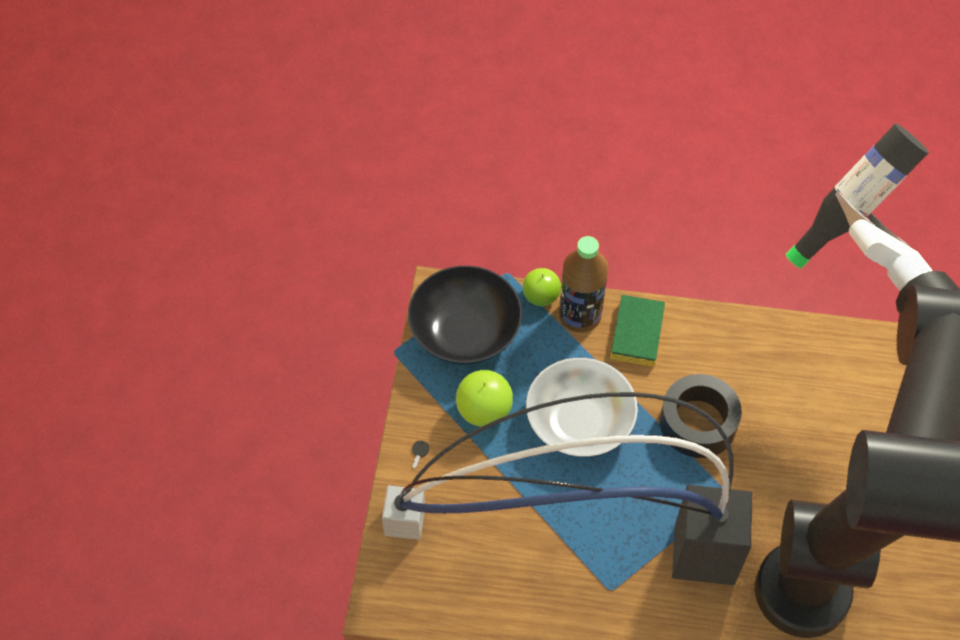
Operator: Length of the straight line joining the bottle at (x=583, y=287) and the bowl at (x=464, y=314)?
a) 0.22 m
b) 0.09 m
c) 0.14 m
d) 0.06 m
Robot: a
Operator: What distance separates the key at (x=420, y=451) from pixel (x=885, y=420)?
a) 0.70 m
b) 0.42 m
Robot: a
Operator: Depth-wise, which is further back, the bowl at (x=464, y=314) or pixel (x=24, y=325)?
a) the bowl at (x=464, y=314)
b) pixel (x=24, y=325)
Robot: b
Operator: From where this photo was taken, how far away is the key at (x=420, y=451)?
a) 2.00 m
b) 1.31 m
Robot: a
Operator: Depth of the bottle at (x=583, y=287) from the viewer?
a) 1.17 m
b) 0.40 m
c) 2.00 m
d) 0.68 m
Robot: c
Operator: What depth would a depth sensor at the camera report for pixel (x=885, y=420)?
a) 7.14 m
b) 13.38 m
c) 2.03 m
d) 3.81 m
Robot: c
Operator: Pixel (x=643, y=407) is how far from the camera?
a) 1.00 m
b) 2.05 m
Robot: b
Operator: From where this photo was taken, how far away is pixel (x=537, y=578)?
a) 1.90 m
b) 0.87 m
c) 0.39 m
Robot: a
